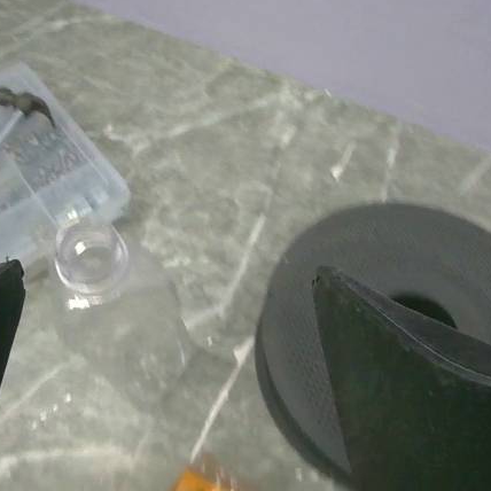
**Which way should I push the hammer located at (22, 101) to get it farther from the black disc located at (406, 247): right or left, from the camera's view?**
Left.

**From which side should air be blown at the hammer located at (22, 101) to move it toward the photo's middle, right or left?**
Left.

